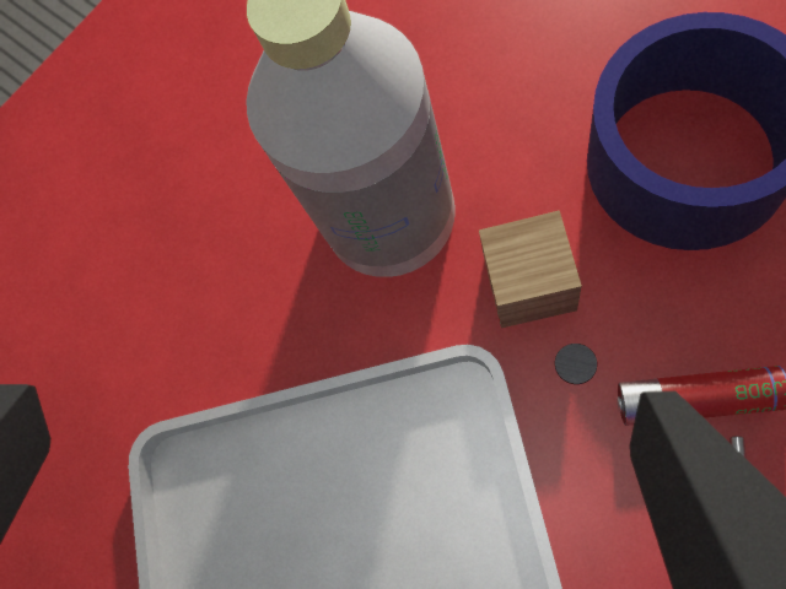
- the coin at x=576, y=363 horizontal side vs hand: right
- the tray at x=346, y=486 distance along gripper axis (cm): 16
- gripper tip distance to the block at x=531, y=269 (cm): 22
